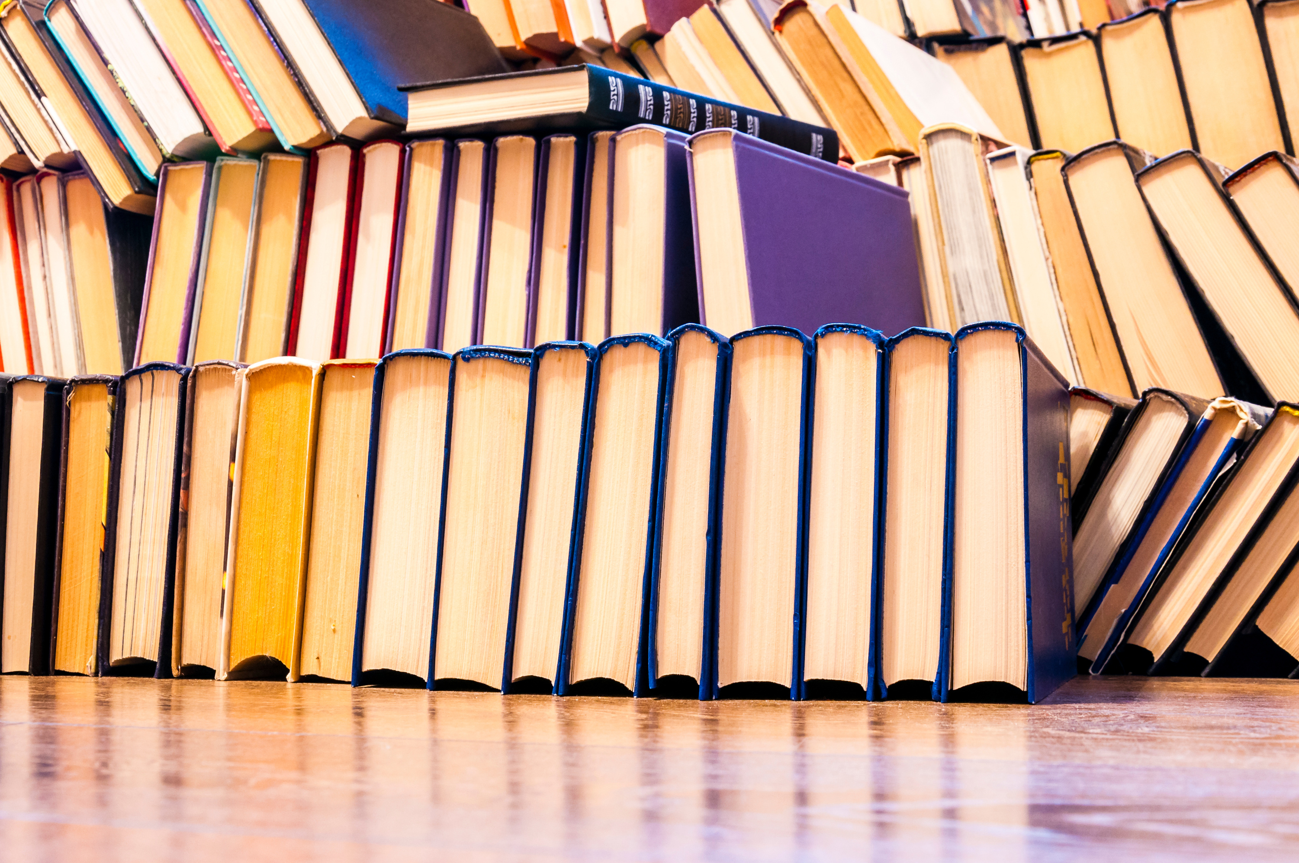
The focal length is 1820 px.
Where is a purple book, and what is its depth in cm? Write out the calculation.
Pixel: (796, 241)
Edge pixels: (690, 188), (924, 306)
Apparent size = sqrt((924 - 690)^2 + (306 - 188)^2) = 262 px
True size: about 15.0 cm
Distance = focal length * true size / apparent size = 1820 * 15.0 / 262 = 104.2 cm
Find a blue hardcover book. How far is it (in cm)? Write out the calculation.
Pixel: (1010, 524)
Edge pixels: (1007, 324), (1012, 696)
Apparent size = sqrt((1012 - 1007)^2 + (696 - 324)^2) = 372 px
True size: about 17.5 cm
Distance = focal length * true size / apparent size = 1820 * 17.5 / 372 = 85.6 cm
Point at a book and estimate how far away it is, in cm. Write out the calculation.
Pixel: (590, 108)
Edge pixels: (403, 88), (835, 135)
Apparent size = sqrt((835 - 403)^2 + (135 - 88)^2) = 435 px
True size: about 25.5 cm
Distance = focal length * true size / apparent size = 1820 * 25.5 / 435 = 106.7 cm
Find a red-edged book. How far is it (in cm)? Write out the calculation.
Pixel: (325, 255)
Edge pixels: (312, 362), (336, 143)
Apparent size = sqrt((336 - 312)^2 + (362 - 143)^2) = 220 px
True size: about 13.7 cm
Distance = focal length * true size / apparent size = 1820 * 13.7 / 220 = 113.3 cm
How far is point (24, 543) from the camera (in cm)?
101.7
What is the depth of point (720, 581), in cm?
88.2
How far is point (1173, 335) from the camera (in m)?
1.095
